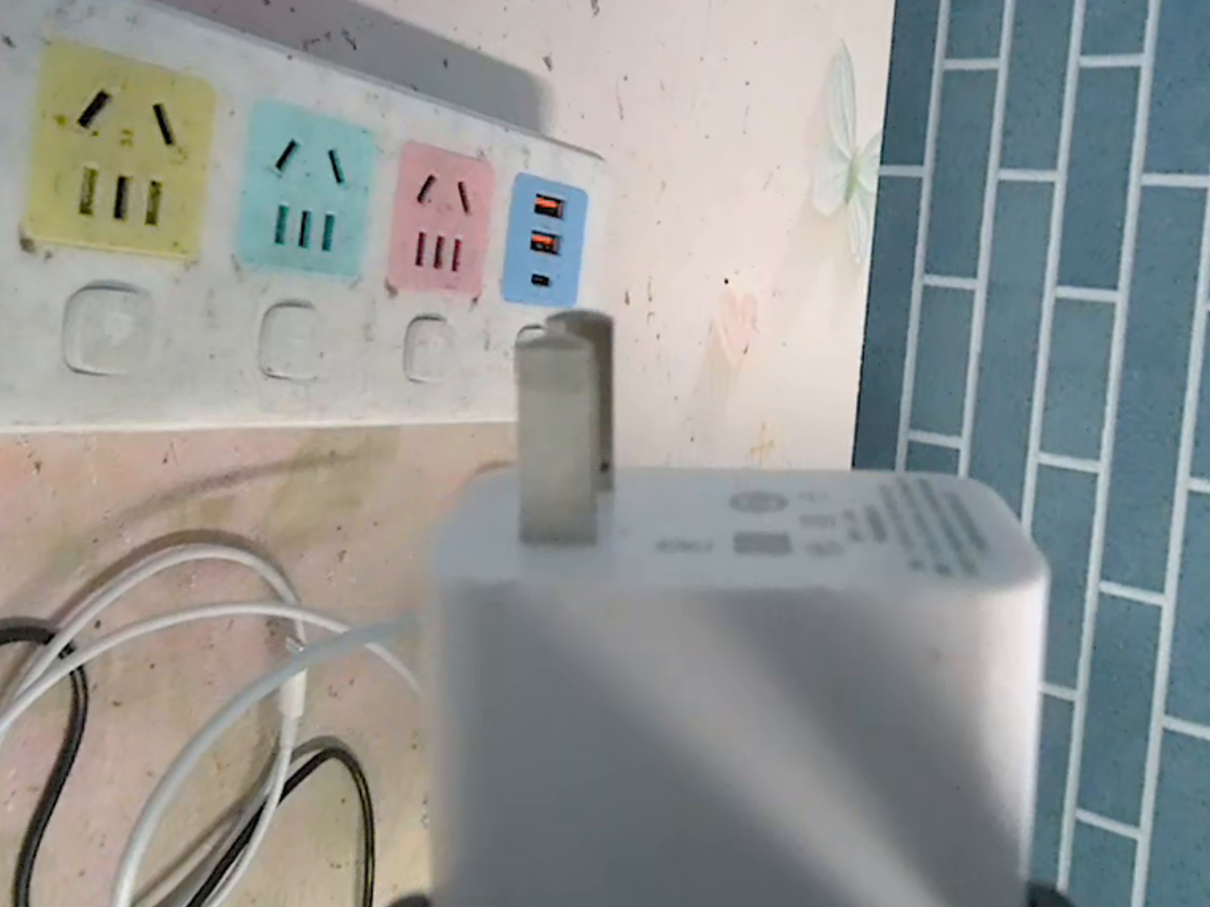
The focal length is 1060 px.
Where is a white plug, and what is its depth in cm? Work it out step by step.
Position in the image: (731, 658)
Edge pixels: (431, 738), (1031, 781)
Apparent size = √((1031 - 431)² + (781 - 738)²) = 602 px
True size ≈ 4.5 cm
Distance from the camera = focal length × true size / apparent size = 1060 × 4.5 / 602 = 7.9 cm
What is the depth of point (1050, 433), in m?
0.636
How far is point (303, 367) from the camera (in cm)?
23.9
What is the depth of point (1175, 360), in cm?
60.4
